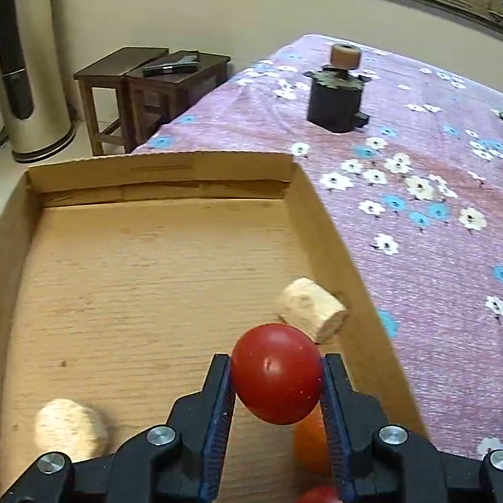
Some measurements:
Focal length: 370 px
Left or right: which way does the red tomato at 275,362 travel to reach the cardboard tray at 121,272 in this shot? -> left
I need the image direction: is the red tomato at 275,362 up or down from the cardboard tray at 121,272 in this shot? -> down
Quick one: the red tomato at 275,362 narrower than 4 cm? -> yes
